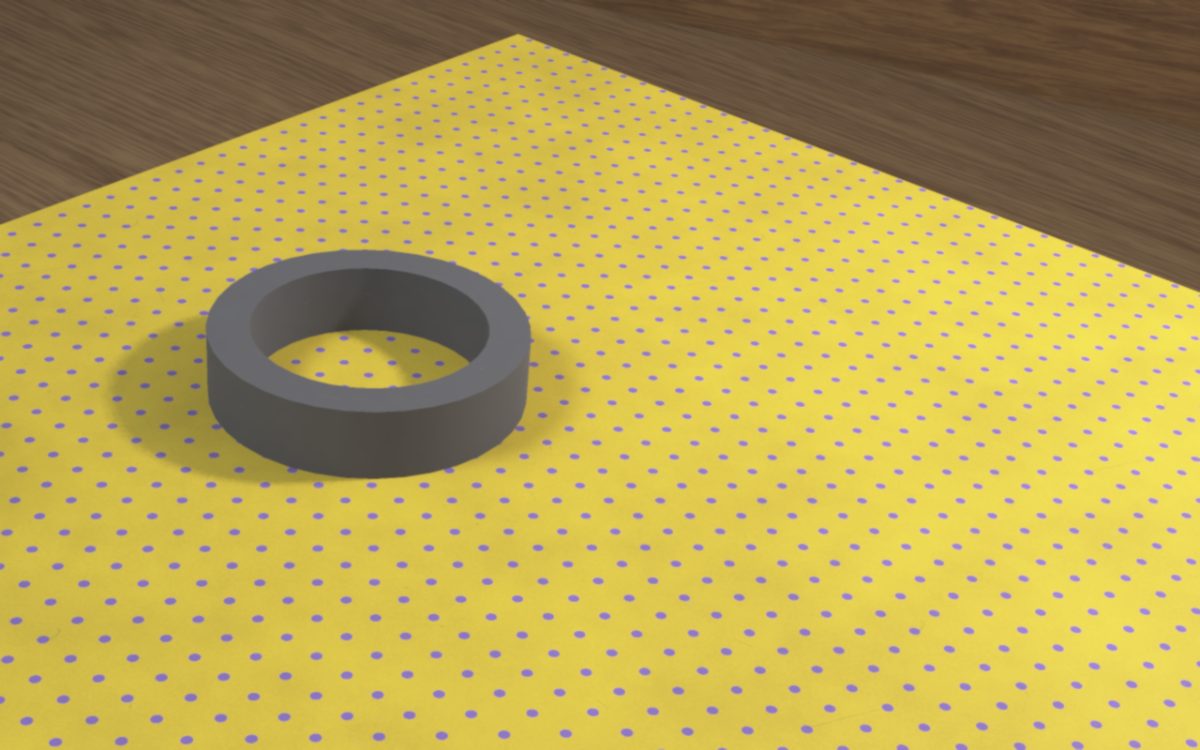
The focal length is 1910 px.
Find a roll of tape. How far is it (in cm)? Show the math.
Location: (358, 416)
Edge pixels: (207, 364), (529, 364)
Apparent span = 529 − 207 = 322 px
True span ≈ 9.9 cm
Distance = focal length × true span ÷ apparent span = 1910 × 9.9 ÷ 322 = 58.7 cm
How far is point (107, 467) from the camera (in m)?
0.57
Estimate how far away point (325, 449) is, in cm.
57.1
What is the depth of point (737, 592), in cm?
54.3
